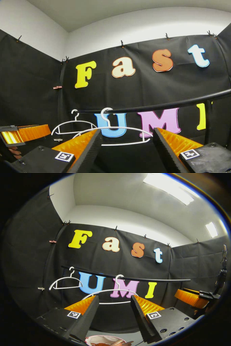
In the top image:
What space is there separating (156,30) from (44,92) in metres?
1.78

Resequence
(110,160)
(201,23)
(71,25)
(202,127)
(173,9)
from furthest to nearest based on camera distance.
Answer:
(71,25)
(173,9)
(201,23)
(110,160)
(202,127)

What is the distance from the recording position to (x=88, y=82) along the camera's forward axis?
1.07m

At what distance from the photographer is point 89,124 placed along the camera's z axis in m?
0.93

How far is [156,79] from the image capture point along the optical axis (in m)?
0.87

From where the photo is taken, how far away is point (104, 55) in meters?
1.12

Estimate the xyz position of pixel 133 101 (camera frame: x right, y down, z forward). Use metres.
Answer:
(0.151, 0.140, 0.878)

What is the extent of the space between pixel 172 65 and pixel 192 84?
0.27 meters

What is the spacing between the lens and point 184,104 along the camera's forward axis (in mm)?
215

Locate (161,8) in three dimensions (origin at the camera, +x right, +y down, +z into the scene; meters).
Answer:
(0.905, -1.798, 1.504)

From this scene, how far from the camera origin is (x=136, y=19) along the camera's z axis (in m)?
1.59

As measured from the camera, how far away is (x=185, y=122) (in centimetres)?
68.1

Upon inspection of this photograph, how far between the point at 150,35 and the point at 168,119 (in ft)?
4.30

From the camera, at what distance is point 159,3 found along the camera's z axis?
142.6cm

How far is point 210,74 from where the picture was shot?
698mm

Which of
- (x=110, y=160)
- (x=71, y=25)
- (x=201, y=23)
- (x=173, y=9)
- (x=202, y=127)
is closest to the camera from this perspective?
(x=202, y=127)

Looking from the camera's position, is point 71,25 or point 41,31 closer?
point 41,31

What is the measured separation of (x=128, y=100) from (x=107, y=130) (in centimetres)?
34.8

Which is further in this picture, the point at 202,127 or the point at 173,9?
the point at 173,9

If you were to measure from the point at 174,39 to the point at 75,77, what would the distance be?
118.3cm

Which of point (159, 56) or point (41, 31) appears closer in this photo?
point (159, 56)

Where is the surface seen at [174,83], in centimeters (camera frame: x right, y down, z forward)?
(48.8, -2.5, 80.7)

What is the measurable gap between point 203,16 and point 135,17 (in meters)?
1.43
